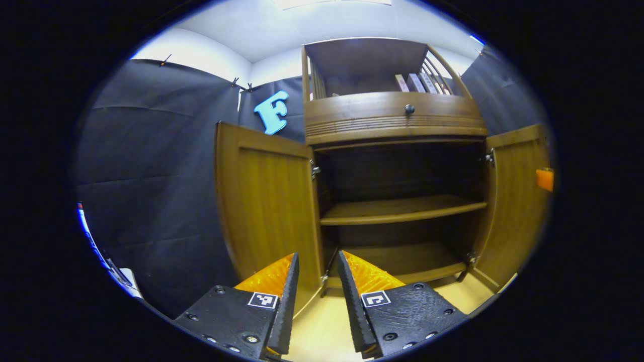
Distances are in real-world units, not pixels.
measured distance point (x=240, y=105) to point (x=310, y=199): 1.028m
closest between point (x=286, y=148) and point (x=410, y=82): point (x=286, y=148)
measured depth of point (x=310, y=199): 0.377m
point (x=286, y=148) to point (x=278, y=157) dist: 0.032m
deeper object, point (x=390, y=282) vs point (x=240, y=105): point (x=240, y=105)
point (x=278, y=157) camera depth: 0.279m
